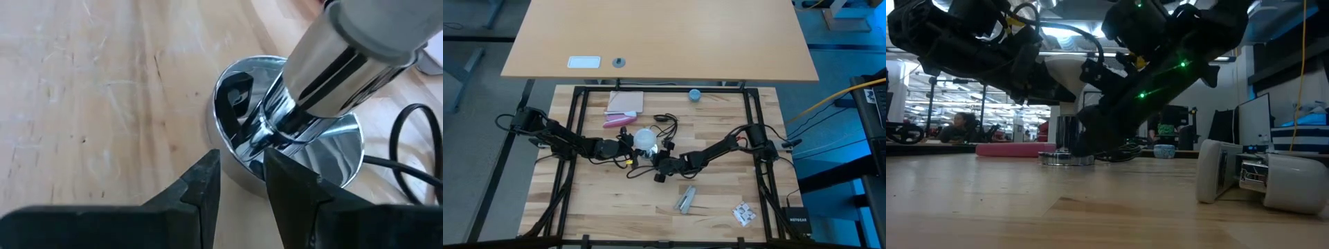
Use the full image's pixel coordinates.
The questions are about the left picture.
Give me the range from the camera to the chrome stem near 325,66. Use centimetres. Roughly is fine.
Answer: ~8 centimetres
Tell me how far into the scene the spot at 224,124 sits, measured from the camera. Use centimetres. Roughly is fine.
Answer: ~12 centimetres
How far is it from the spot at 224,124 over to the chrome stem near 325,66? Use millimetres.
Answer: ~56 millimetres
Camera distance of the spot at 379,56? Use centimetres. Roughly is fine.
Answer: ~7 centimetres
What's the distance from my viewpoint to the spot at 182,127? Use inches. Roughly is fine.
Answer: ~5 inches
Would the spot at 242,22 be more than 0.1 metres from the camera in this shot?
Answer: yes
